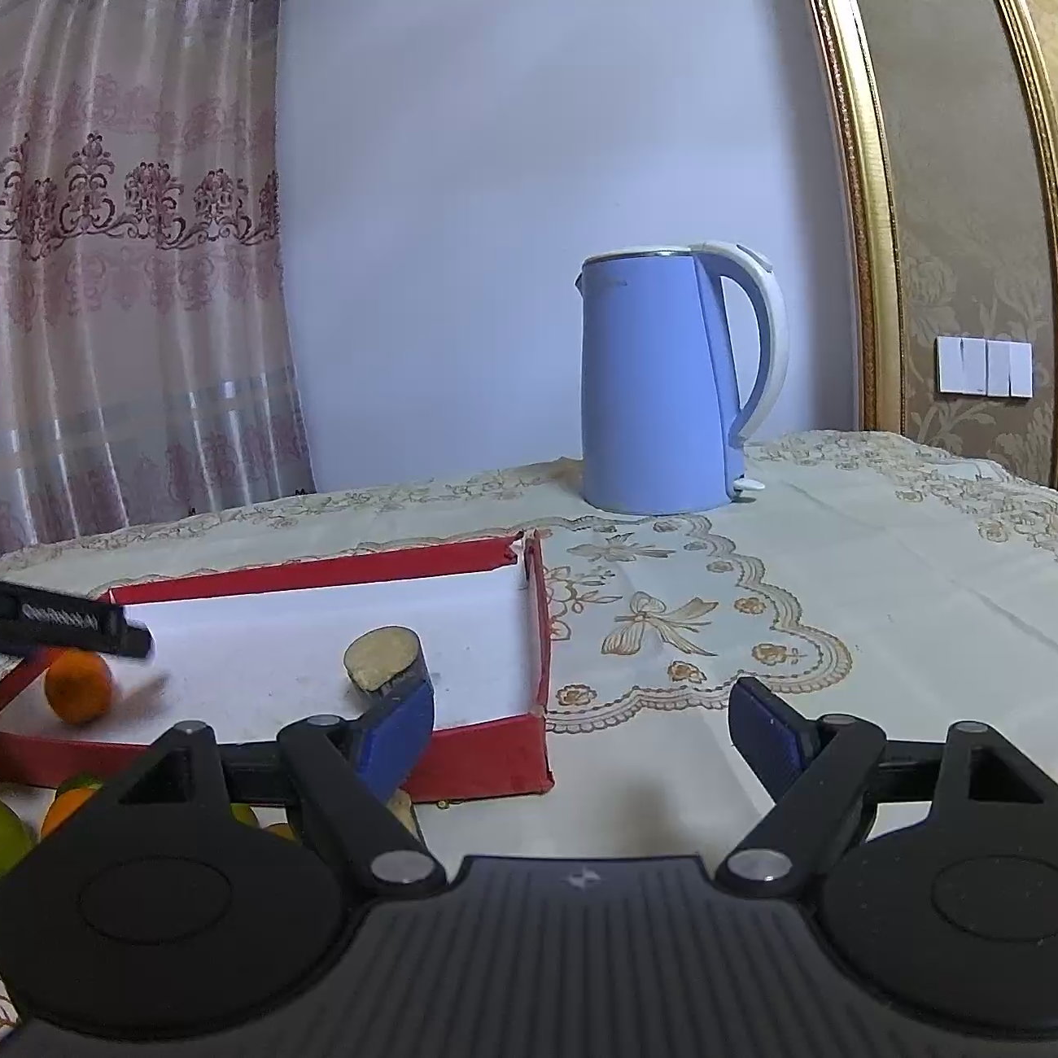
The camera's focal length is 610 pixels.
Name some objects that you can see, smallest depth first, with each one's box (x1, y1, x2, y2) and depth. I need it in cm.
- orange fruit: [44, 649, 114, 725]; 22.9 cm
- cylindrical cork-topped object: [343, 626, 429, 697]; 24.9 cm
- blue electric kettle: [576, 243, 788, 515]; 50.2 cm
- white light switch: [1008, 342, 1034, 399]; 75.9 cm
- white light switch: [986, 340, 1013, 397]; 76.7 cm
- white light switch: [962, 338, 987, 396]; 78.2 cm
- white light switch: [937, 336, 964, 394]; 79.8 cm

